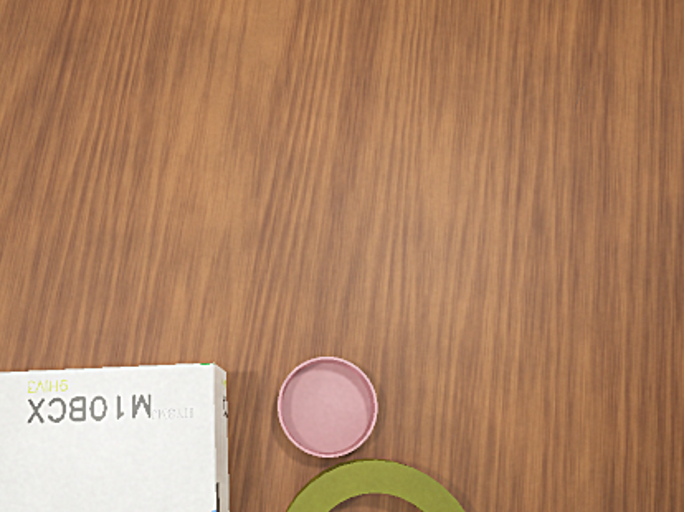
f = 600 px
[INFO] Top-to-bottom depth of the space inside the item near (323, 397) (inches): 0.6
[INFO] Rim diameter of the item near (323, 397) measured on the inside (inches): 2.1
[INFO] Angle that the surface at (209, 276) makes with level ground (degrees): 0
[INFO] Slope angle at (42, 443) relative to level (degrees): 0
